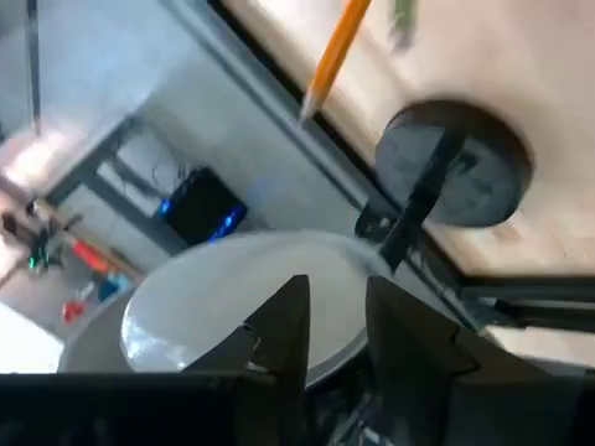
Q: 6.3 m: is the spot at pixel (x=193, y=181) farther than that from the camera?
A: No
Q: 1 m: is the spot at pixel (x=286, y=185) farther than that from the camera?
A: Yes
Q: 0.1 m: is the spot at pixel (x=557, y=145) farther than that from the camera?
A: Yes
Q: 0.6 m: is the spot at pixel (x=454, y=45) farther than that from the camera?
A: No
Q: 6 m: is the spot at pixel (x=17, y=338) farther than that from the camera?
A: No
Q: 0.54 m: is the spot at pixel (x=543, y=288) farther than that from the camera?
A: No
